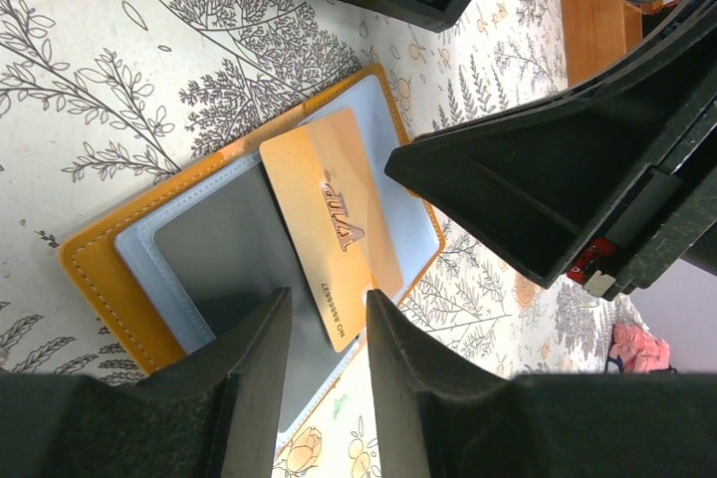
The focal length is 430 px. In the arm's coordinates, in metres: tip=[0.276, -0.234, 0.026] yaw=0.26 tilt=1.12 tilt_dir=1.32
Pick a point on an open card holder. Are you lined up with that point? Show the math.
Open card holder: at (106, 284)
Where the gripper would land, going straight down: (310, 295)
Error right in the picture ≈ -0.068 m
Error up in the picture ≈ 0.007 m
Picture right, in the arm's axes = (cos(yaw), sin(yaw)) = (cos(0.26), sin(0.26)) = (0.966, 0.257)
Picture up, in the arm's axes = (-sin(yaw), cos(yaw)) = (-0.257, 0.966)
Move = error right * picture right + error up * picture up = -0.068 * (0.966, 0.257) + 0.007 * (-0.257, 0.966) = (-0.067, -0.011) m
Goal = tip + move = (0.276, -0.234) + (-0.067, -0.011) = (0.209, -0.245) m
Length of the move = sqrt((-0.067)^2 + (-0.011)^2) = 0.068 m
Lined up (within 0.02 m)? 0.068 >= 0.02, so no
